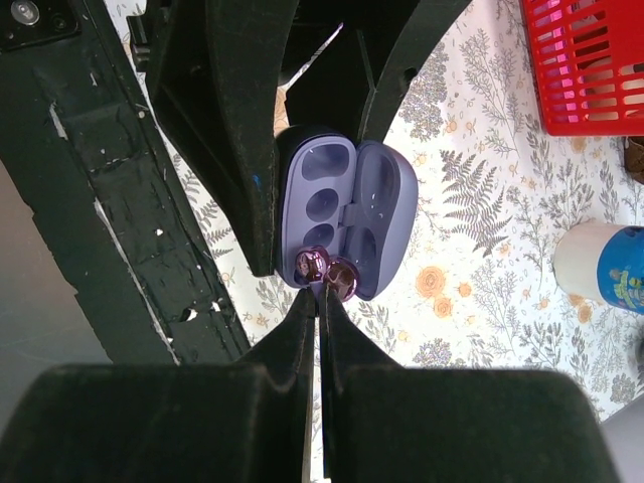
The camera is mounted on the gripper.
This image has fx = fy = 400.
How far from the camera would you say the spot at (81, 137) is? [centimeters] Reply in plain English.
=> Around 36.0 centimeters.
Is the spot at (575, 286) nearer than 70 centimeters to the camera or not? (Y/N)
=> Y
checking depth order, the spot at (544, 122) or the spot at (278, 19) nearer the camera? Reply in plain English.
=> It's the spot at (278, 19).
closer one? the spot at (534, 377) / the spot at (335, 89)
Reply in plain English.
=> That's the spot at (534, 377).
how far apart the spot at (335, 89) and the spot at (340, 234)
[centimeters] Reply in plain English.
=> Straight line: 5.4 centimeters.
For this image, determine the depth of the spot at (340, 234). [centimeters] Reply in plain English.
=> Roughly 15.4 centimeters from the viewpoint.
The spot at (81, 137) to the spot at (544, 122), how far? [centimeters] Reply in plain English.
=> That's roughly 54.4 centimeters.
